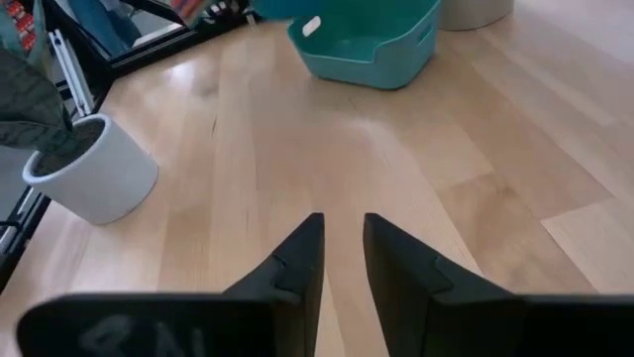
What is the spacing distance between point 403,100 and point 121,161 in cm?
28.7

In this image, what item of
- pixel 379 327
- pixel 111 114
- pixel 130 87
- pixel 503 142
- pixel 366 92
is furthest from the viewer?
pixel 130 87

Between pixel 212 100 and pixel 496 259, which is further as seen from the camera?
pixel 212 100

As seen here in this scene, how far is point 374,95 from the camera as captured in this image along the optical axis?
33.7 cm

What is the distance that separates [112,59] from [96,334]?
0.737 meters

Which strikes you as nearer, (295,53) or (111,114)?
(295,53)

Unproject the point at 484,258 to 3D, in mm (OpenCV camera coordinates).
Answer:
(104, 48, 196)

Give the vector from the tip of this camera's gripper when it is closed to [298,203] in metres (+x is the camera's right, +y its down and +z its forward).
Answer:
(-0.024, 0.002, 0.163)

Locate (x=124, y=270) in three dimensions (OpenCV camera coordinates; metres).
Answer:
(-0.170, 0.081, 0.284)

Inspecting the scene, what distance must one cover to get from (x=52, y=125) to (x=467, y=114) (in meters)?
0.370

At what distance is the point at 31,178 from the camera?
294 millimetres

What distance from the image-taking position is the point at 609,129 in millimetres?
227

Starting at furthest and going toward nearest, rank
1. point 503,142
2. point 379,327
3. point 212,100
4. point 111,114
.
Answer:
point 111,114
point 212,100
point 503,142
point 379,327

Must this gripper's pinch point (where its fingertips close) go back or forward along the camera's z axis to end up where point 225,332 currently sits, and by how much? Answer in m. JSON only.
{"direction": "back", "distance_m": 0.074}

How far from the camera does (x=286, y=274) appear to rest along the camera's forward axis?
0.066 meters

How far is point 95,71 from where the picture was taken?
23.76 inches

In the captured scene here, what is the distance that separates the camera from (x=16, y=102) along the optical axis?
0.837ft

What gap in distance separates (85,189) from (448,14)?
1.373 ft

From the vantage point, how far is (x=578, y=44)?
29.3cm

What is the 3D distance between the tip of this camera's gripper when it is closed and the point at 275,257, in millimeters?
41

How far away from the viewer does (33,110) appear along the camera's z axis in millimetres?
268

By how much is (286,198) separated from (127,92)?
44.3cm

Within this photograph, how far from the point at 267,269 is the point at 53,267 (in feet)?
1.176

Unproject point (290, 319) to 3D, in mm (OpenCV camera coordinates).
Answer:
(-4, 21, 48)

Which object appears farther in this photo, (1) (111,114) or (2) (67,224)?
(1) (111,114)

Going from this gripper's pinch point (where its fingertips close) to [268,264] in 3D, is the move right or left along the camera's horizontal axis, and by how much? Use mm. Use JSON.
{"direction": "left", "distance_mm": 21}

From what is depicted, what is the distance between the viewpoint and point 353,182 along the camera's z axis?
26.9cm
